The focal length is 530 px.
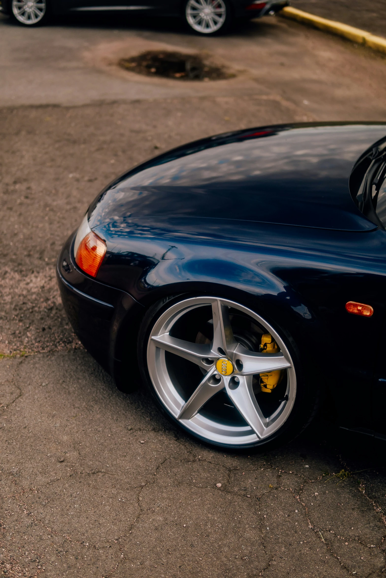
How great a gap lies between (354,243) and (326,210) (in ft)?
0.78

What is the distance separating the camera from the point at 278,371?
7.75 ft

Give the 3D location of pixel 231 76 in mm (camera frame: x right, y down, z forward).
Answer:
(548, -3010, 7516)

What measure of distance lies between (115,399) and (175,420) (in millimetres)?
441

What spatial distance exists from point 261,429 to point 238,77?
20.8ft

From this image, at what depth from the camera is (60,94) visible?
674 centimetres

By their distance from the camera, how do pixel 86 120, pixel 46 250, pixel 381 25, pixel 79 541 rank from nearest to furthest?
pixel 79 541 → pixel 46 250 → pixel 86 120 → pixel 381 25

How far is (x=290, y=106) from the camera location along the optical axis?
648 centimetres

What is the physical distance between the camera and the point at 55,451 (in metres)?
2.49

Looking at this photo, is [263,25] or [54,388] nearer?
[54,388]

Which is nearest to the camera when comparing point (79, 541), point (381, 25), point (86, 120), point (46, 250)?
point (79, 541)

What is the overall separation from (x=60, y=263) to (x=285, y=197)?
1.27 meters

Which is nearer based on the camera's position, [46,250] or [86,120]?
[46,250]

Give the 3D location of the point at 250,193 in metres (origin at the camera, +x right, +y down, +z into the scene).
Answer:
(0.26, -0.44, 2.44)

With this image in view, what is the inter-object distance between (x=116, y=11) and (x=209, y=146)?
7498 mm

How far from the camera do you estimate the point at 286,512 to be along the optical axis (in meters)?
2.22

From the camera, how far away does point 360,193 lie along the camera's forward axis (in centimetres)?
229

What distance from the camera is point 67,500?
2.28 meters

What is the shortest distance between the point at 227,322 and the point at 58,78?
242 inches

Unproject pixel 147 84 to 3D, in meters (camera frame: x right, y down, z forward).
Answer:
(-0.61, -2.75, 7.13)

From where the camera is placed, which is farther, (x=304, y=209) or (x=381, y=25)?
(x=381, y=25)

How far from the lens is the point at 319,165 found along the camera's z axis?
259 cm

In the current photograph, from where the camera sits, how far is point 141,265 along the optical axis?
7.78 feet
